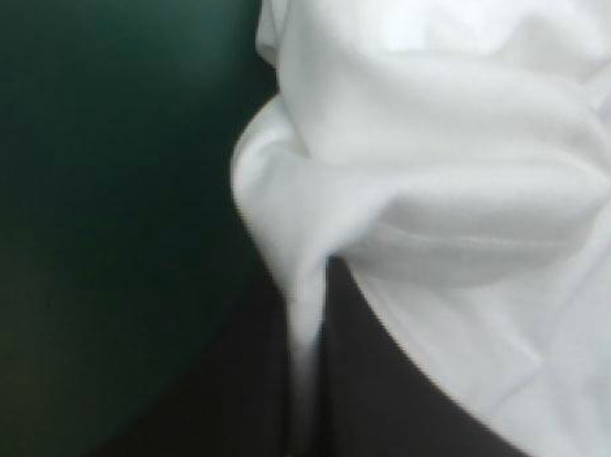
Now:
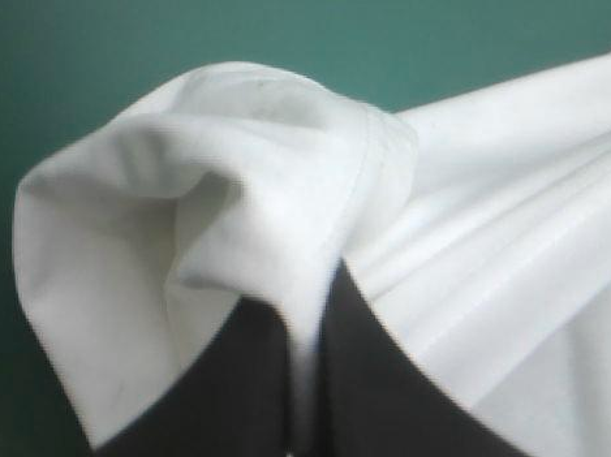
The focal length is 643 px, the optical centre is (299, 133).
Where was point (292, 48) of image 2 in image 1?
out of view
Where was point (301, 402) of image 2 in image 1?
on the gripper
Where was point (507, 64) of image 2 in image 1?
out of view
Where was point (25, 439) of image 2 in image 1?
out of view
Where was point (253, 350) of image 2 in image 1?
on the gripper
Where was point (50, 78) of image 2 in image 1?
out of view
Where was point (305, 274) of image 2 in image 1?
moved
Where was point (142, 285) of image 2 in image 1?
out of view
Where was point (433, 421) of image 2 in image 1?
on the gripper
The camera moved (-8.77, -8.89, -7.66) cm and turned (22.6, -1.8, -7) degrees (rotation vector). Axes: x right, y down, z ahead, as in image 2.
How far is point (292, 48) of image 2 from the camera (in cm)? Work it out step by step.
Match in image 1: out of view, so can't triangulate
Depth: about 24.5 cm
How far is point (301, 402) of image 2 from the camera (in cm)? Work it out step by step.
Match in image 1: it moves with the camera, so can't triangulate
Depth: about 9.6 cm
